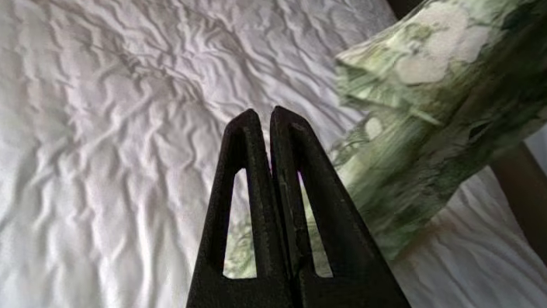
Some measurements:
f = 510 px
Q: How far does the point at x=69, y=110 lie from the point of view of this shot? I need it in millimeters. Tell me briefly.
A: Relative to the camera, the point at x=69, y=110 sits at a depth of 792 millimeters.
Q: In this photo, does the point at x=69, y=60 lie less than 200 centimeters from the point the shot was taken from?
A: yes
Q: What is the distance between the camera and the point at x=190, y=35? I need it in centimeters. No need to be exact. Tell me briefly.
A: Along the camera's viewing axis, the point at x=190, y=35 is 99 centimeters out.
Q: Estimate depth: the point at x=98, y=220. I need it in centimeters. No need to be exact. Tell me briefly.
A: The estimated depth of the point at x=98, y=220 from the camera is 71 centimeters.
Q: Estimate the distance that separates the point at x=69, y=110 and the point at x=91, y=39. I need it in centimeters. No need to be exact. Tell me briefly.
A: Going straight from the point at x=69, y=110 to the point at x=91, y=39 covers 17 centimeters.
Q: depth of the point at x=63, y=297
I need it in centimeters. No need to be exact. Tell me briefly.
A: The camera is separated from the point at x=63, y=297 by 63 centimeters.
